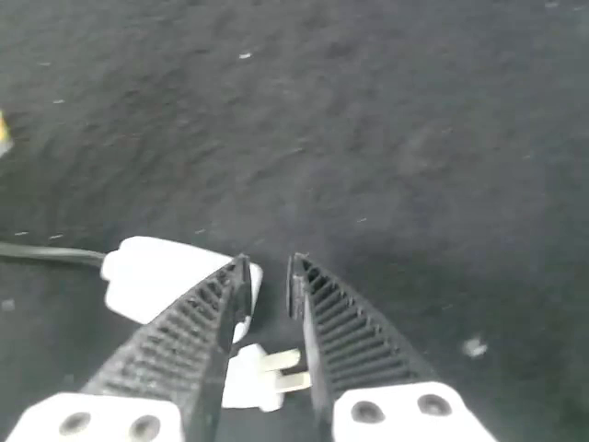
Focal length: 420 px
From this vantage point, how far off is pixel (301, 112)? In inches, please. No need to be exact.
7

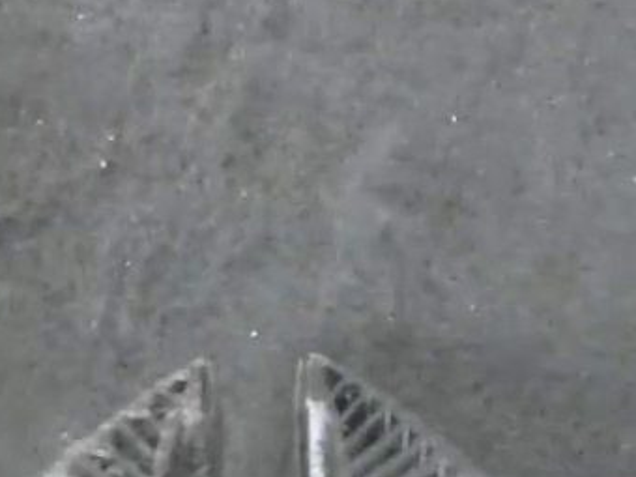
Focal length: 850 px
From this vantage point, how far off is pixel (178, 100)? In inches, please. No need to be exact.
5

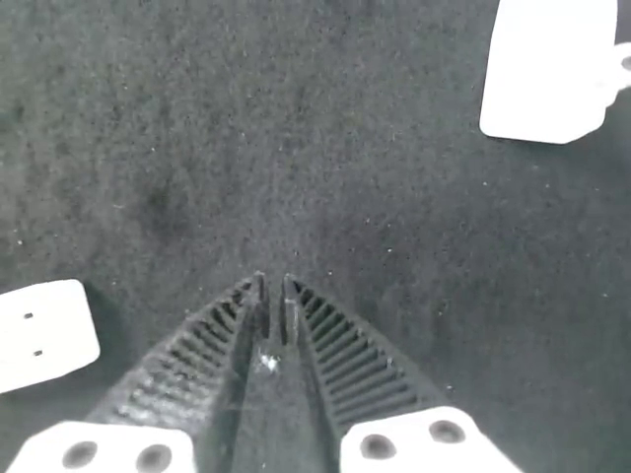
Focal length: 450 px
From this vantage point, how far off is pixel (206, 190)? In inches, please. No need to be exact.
6

